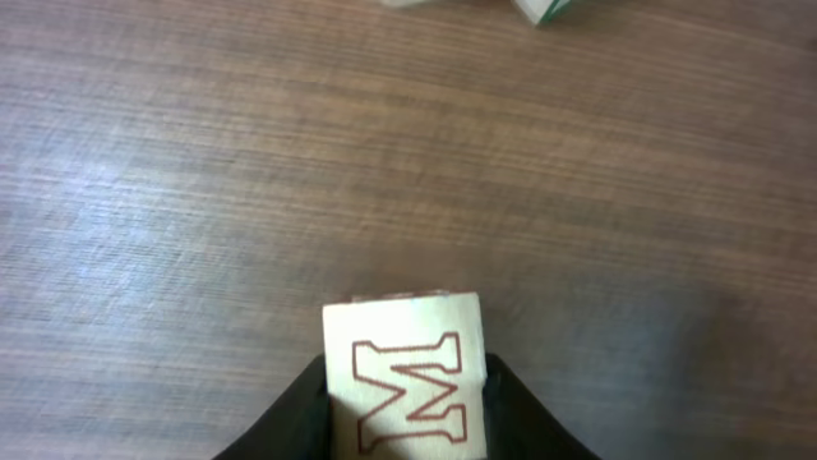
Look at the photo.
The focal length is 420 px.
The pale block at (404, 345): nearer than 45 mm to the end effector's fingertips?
Yes
